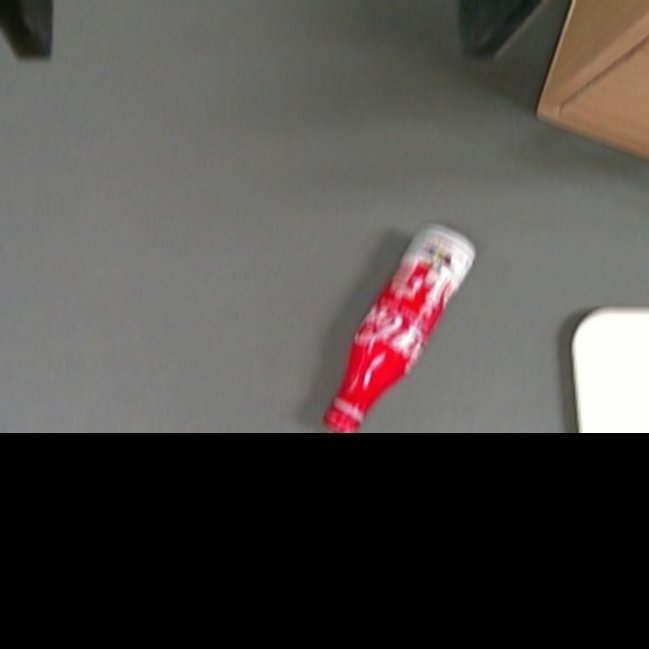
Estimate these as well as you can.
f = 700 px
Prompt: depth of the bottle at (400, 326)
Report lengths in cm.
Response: roughly 54.5 cm

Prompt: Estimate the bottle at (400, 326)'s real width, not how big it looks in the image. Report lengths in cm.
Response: roughly 5.1 cm

